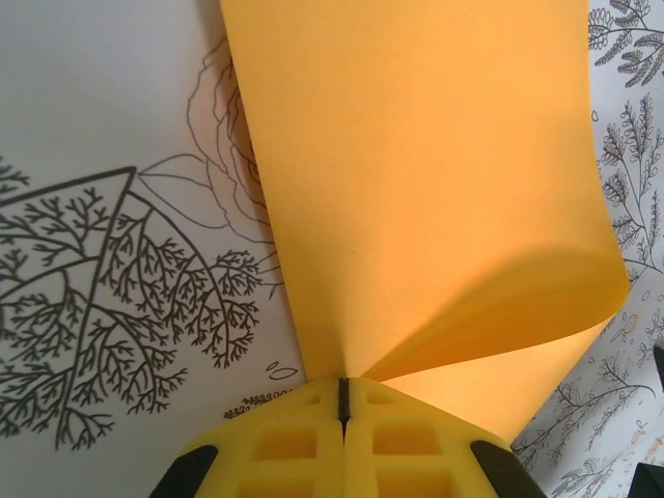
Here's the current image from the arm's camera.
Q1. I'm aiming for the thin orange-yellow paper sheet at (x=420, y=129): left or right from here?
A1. right

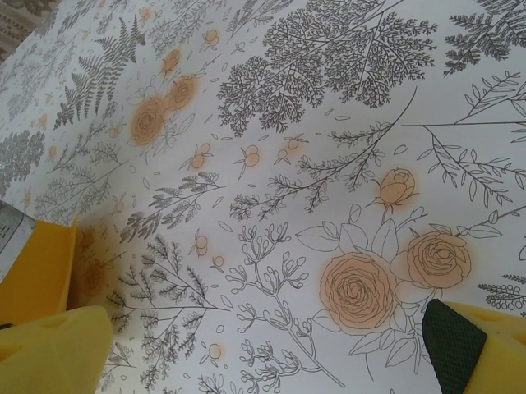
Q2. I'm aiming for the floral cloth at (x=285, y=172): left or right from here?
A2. right

